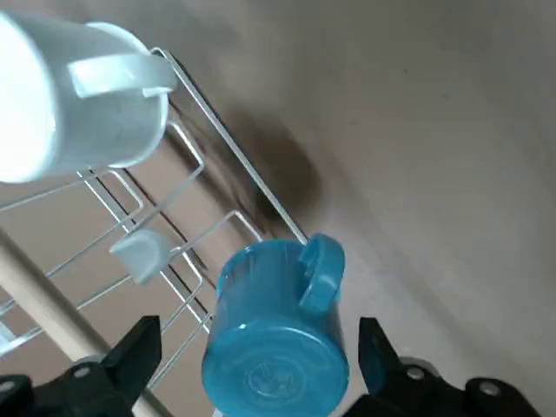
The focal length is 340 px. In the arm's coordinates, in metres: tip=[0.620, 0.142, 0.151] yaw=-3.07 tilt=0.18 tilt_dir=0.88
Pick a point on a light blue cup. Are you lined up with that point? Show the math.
Light blue cup: pixel (278, 340)
Spot straight below the gripper: (261, 322)
Gap right in the image ≈ 0.010 m
Gap up in the image ≈ 0.003 m
Image right, in the arm's axes = (cos(yaw), sin(yaw)) = (cos(-3.07), sin(-3.07)) = (-0.997, -0.072)
Image up, in the arm's axes = (-sin(yaw), cos(yaw)) = (0.072, -0.997)
Move = gap right × image right + gap up × image up = 0.010 × (-0.997, -0.072) + 0.003 × (0.072, -0.997) = (-0.010, -0.004) m
New position = tip + move = (0.620, 0.142) + (-0.010, -0.004) = (0.610, 0.138) m
Distance to move = √((-0.010)² + (-0.004)²) = 0.011 m
Lined up (within 0.02 m)? 0.011 < 0.02, so yes
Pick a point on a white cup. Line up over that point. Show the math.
White cup: pixel (78, 96)
Spot straight below the gripper: (261, 322)
Gap right in the image ≈ -0.066 m
Gap up in the image ≈ 0.100 m
Image right, in the arm's axes = (cos(yaw), sin(yaw)) = (cos(-3.07), sin(-3.07)) = (-0.997, -0.072)
Image up, in the arm's axes = (-sin(yaw), cos(yaw)) = (0.072, -0.997)
Move = gap right × image right + gap up × image up = -0.066 × (-0.997, -0.072) + 0.100 × (0.072, -0.997) = (0.073, -0.095) m
New position = tip + move = (0.620, 0.142) + (0.073, -0.095) = (0.693, 0.047) m
Distance to move = √(0.073² + (-0.095)²) = 0.120 m
Lined up before moving (within 0.02 m)? 0.120 ≥ 0.02, so no
